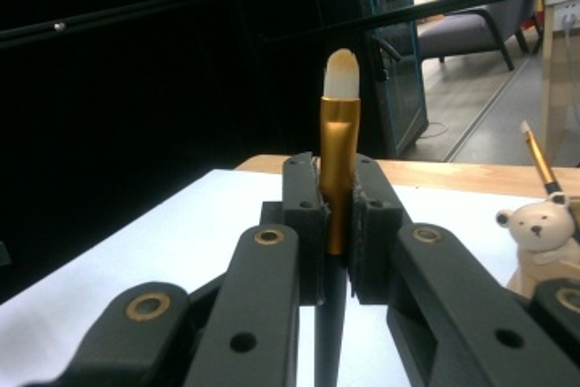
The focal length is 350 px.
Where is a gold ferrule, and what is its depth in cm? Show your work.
Pixel: (339, 112)
Opposite edges: (333, 254), (340, 101)
Apparent size = √((340 - 333)² + (254 - 101)²) = 153 px
Physical size ≈ 4.3 cm
Distance from the camera = focal length · physical size / apparent size = 350 · 4.3 / 153 = 9.8 cm
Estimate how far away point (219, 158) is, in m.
1.457
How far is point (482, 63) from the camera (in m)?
3.239
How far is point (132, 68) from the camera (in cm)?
114.9
